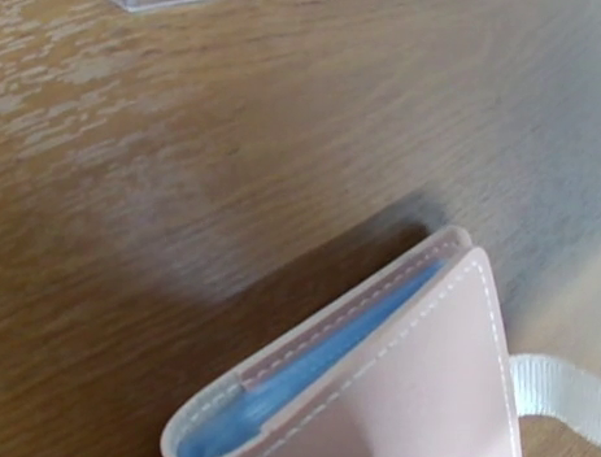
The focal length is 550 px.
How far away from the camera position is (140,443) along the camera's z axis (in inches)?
3.34

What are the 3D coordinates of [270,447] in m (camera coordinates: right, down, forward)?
(-0.004, 0.032, 0.076)

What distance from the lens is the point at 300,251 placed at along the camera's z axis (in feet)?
0.321

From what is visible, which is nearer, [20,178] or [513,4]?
[20,178]

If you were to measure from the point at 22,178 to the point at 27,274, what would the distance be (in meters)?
0.014

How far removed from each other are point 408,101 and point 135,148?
0.056 m

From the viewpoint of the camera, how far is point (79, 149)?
2.97 inches

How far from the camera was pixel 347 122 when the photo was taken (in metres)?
0.100

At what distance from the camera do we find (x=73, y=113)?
0.243ft

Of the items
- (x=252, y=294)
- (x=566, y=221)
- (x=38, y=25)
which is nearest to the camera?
(x=38, y=25)

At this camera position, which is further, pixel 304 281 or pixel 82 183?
pixel 304 281

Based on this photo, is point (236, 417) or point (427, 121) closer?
point (236, 417)

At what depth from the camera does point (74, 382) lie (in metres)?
0.078

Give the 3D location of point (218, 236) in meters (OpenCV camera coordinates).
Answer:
(-0.013, 0.001, 0.089)

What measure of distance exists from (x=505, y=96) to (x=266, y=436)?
9.8 cm

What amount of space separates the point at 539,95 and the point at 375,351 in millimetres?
89

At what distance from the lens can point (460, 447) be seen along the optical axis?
0.105 m

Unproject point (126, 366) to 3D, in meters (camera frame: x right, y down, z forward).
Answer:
(-0.028, 0.022, 0.083)

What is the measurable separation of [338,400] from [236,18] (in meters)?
0.064

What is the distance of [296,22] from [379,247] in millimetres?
46

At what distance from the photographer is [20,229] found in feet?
0.235

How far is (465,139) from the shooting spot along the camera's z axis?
0.389 feet

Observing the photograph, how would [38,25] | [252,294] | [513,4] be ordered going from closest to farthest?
1. [38,25]
2. [252,294]
3. [513,4]
